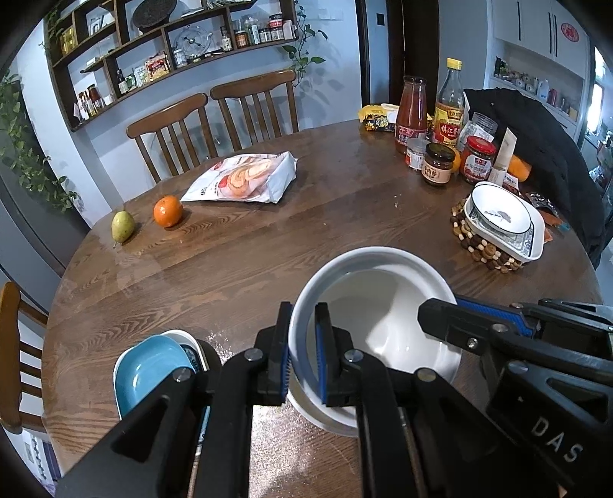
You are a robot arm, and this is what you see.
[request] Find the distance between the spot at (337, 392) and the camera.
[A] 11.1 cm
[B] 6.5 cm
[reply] B
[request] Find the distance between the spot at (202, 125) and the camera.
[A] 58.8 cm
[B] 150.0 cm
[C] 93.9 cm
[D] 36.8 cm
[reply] C
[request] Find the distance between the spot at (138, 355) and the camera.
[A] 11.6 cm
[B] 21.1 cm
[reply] B
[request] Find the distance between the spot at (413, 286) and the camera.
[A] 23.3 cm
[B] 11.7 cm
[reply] B
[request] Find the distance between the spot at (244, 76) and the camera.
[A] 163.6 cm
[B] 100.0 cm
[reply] B
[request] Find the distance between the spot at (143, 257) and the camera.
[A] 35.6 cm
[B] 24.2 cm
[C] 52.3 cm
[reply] A
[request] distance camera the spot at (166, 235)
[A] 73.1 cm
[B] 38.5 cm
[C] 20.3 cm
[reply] B
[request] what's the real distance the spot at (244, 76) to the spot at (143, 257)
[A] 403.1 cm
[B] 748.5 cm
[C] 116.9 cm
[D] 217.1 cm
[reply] C
